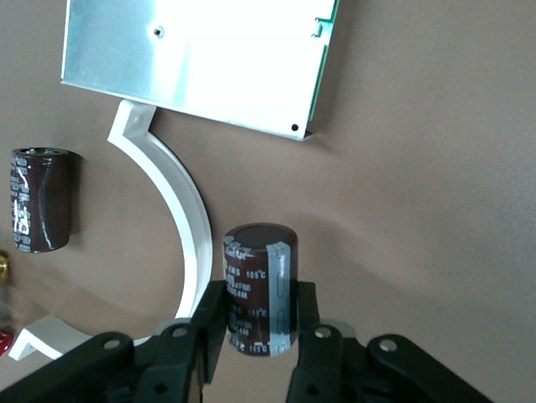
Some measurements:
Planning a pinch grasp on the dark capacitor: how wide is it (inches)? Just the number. 1.1
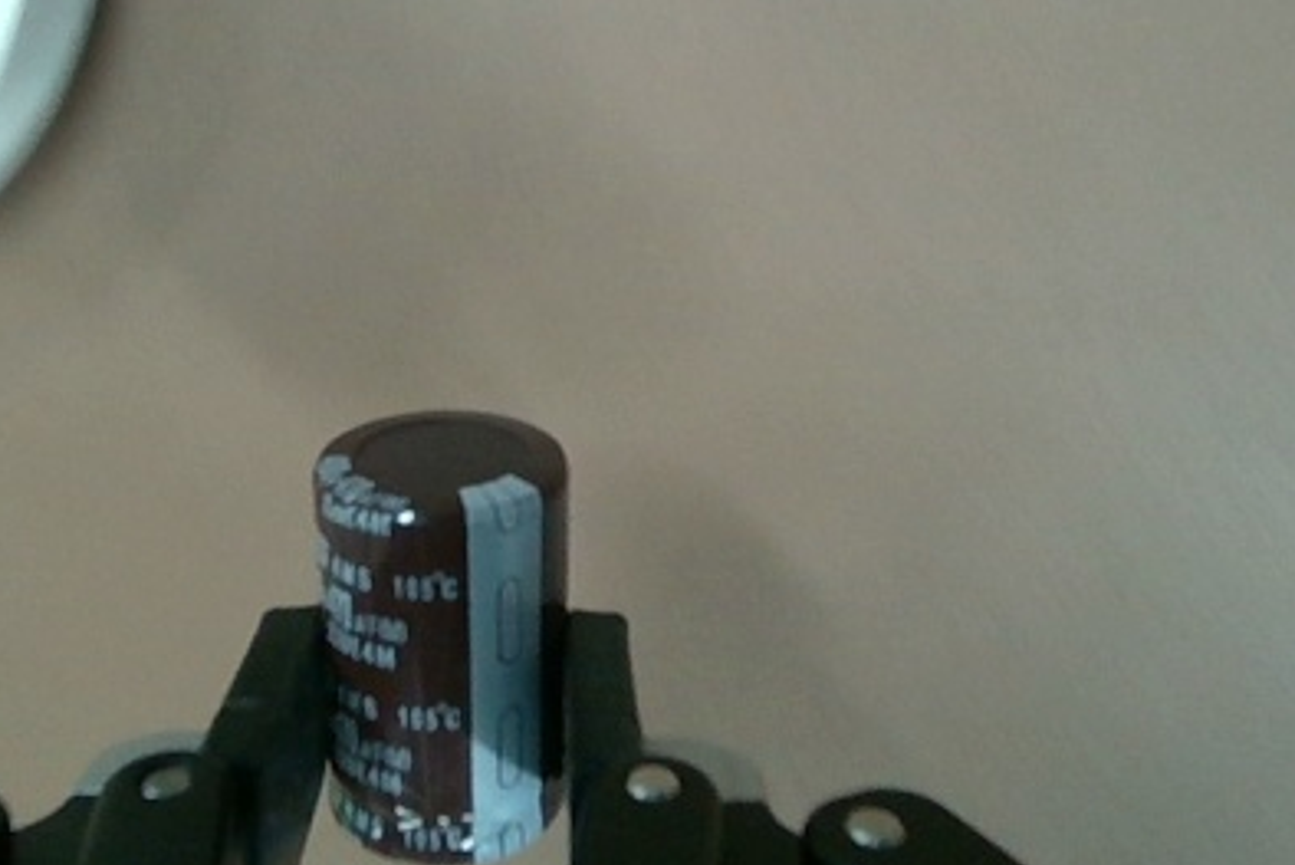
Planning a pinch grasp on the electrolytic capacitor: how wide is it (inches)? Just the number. 1.0
